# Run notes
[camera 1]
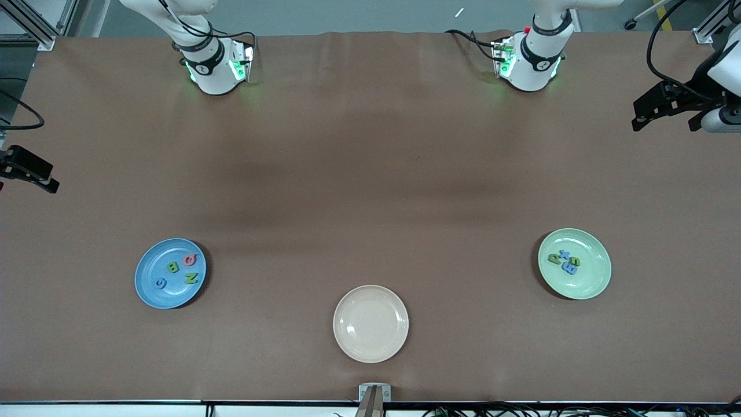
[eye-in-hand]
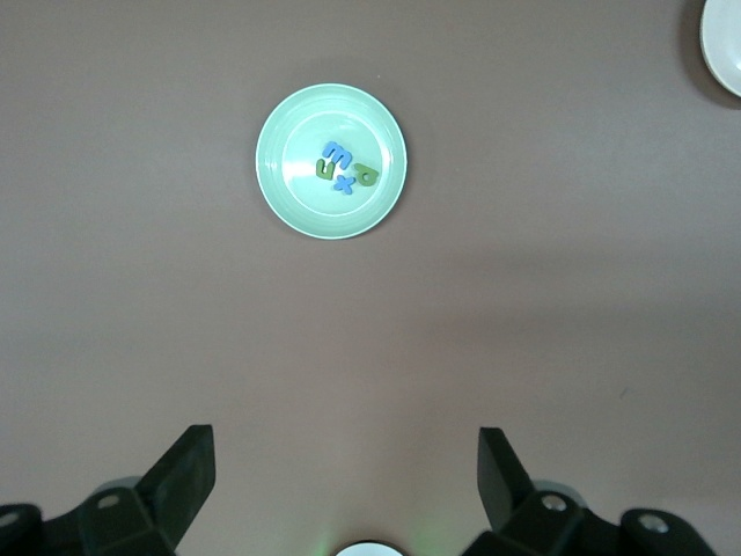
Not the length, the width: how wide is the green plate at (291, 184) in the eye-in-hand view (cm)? 20.0 centimetres
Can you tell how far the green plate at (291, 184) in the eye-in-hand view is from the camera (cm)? 61.7 centimetres
